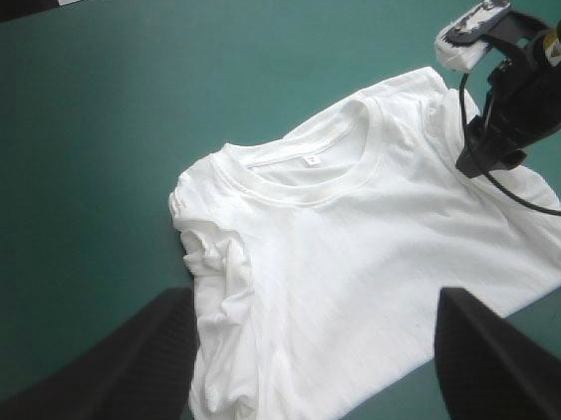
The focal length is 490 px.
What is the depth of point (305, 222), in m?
0.494
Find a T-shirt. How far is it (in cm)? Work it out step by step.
Pixel: (326, 234)
Edge pixels: (272, 141), (411, 370)
Apparent span = sqrt((411 - 272)**2 + (370 - 141)**2) = 268 px
Real span ~ 26.9 cm
Distance from the camera = focal length * real span / apparent span = 490 * 26.9 / 268 = 49.2 cm
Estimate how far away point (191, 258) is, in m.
0.446
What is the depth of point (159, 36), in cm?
59.8
